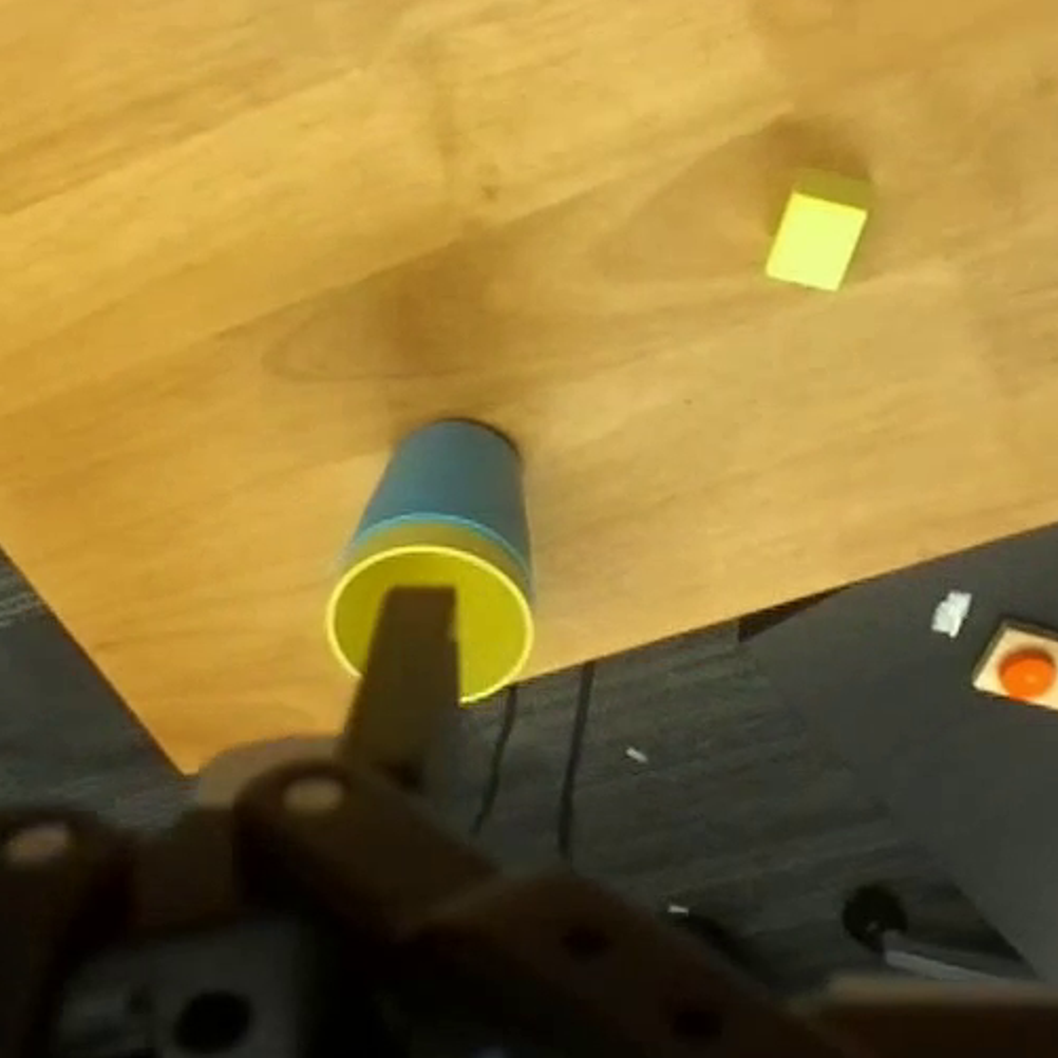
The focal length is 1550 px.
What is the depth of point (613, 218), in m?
0.597
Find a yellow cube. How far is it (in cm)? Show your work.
Location: (828, 210)
Endpoints: (801, 283), (839, 175)
Apparent size = √((839 − 801)² + (283 − 175)²) = 114 px
Real size ≈ 4.1 cm
Distance = focal length × real size ÷ apparent size = 1550 × 4.1 ÷ 114 = 55.7 cm
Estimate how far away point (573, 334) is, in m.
0.629
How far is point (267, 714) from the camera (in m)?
0.763
